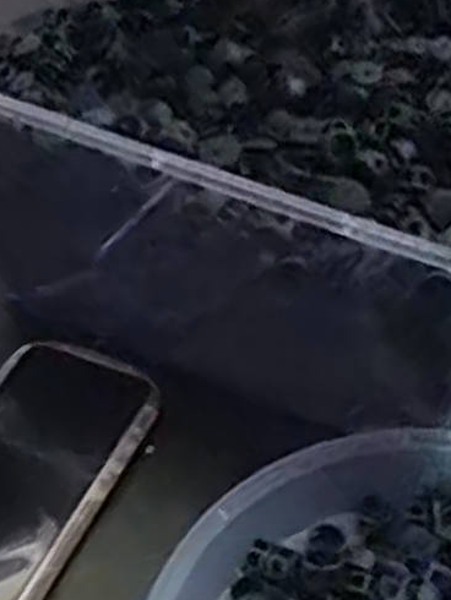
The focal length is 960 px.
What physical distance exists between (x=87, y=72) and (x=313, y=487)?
235 millimetres

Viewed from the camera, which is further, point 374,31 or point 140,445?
point 374,31

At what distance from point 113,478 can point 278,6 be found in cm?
26.0

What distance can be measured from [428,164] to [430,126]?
3.1 cm

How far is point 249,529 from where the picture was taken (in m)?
0.392

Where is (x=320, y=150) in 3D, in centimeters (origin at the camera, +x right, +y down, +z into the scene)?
(4.2, -6.4, 42.6)

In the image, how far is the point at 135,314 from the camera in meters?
0.489

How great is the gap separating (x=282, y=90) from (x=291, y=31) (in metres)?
0.046

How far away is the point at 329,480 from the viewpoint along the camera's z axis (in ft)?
1.349

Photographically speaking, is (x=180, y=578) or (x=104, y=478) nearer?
(x=180, y=578)

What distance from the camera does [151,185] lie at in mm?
403

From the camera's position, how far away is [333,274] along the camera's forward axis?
0.379m

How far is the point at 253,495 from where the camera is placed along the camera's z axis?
0.394m

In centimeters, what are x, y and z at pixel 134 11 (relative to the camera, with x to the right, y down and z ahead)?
(-4.7, -15.0, 53.2)

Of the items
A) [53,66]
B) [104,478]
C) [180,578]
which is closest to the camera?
[180,578]

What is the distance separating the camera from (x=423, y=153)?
1.419 feet

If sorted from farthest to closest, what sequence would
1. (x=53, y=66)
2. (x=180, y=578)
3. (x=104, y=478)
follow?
(x=53, y=66) > (x=104, y=478) > (x=180, y=578)

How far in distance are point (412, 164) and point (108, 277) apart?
155mm

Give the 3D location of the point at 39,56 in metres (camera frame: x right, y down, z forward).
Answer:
(-0.089, -0.116, 0.489)

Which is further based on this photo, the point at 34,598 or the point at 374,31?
the point at 374,31

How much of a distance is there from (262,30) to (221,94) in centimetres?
4.5

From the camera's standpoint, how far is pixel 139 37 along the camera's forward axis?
520mm

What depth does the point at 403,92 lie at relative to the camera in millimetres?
475
